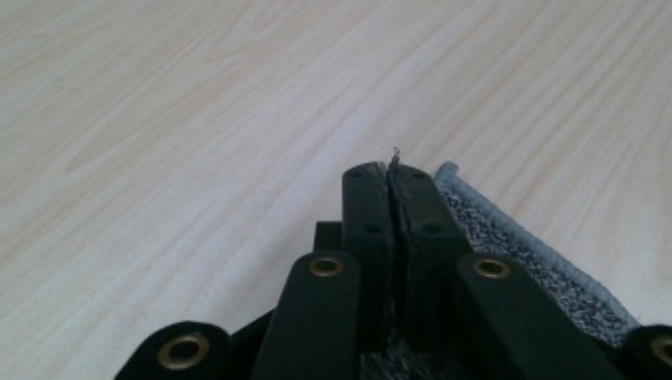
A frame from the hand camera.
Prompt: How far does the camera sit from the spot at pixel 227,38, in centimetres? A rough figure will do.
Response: 20 cm

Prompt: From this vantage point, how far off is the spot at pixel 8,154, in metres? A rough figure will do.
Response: 0.18 m

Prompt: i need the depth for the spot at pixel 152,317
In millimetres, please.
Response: 150 mm

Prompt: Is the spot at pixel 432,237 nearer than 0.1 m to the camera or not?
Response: yes

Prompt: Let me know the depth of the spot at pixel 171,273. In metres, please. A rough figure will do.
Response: 0.16 m

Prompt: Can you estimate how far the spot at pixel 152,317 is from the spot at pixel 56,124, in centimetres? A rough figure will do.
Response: 10 cm

